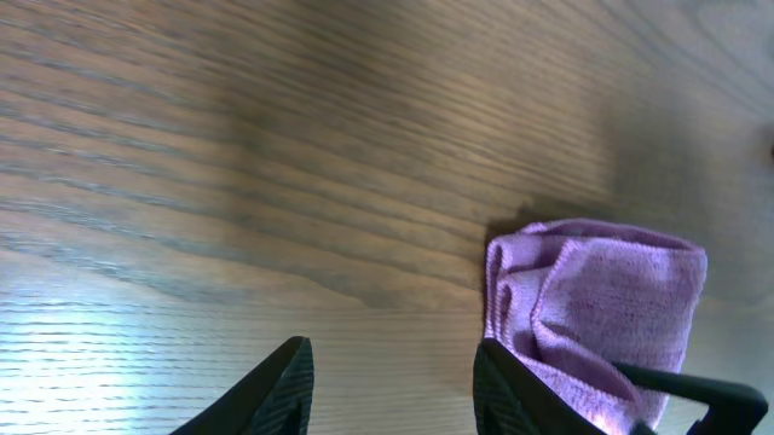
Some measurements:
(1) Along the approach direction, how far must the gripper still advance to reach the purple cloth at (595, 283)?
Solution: 10.7 centimeters
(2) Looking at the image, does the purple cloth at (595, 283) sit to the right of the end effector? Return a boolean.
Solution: true
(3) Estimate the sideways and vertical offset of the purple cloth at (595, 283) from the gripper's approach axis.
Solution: right 11.4 centimeters, down 5.5 centimeters
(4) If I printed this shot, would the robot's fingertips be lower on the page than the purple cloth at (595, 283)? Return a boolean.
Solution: true
